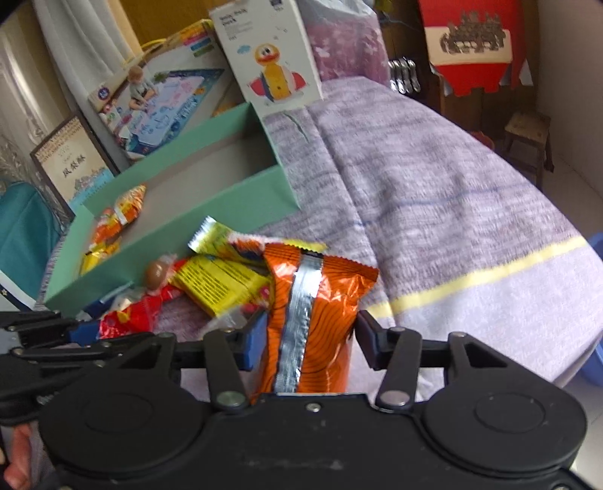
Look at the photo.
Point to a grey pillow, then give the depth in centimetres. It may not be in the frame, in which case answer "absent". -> absent
Point to a purple cloth, then give the depth in centimetres. It may not be in the frame, in which case answer "absent". -> <433, 196>, 24.3 cm
Guess how far pixel <515, 133> is from the lens. Use centimetres. -> I'd estimate 68.1 cm.
Find an orange packet and give the pixel. It may not be in the frame, in which case answer "absent". -> <309, 313>
